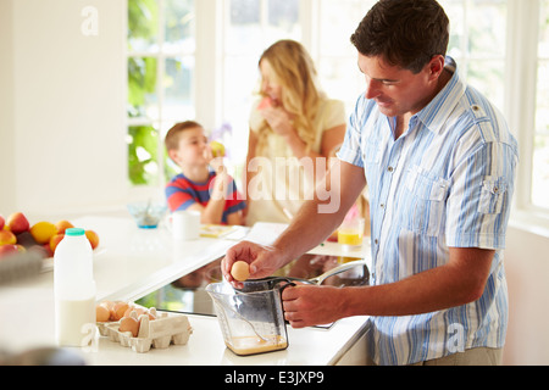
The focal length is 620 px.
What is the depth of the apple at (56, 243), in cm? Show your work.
Edge pixels: (63, 234), (51, 255)
True size ≈ 5.8 cm
Apparent size = √((63 − 51)² + (255 − 234)²) = 24 px
Depth = focal length × true size ÷ apparent size = 620 × 5.8 ÷ 24 = 149.8 cm
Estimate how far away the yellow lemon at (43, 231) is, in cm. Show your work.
Edge pixels: (30, 232), (57, 232)
True size ≈ 6.6 cm
Apparent size = 57 − 30 = 27 px
Depth = focal length × true size ÷ apparent size = 620 × 6.6 ÷ 27 = 151.6 cm
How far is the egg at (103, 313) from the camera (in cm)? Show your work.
Edge pixels: (103, 303), (103, 322)
True size ≈ 3.4 cm
Apparent size = 322 − 303 = 19 px
Depth = focal length × true size ÷ apparent size = 620 × 3.4 ÷ 19 = 110.9 cm
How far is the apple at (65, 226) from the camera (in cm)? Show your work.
Edge pixels: (57, 233), (72, 223)
True size ≈ 4.4 cm
Apparent size = √((72 − 57)² + (233 − 223)²) = 18 px
Depth = focal length × true size ÷ apparent size = 620 × 4.4 ÷ 18 = 151.6 cm
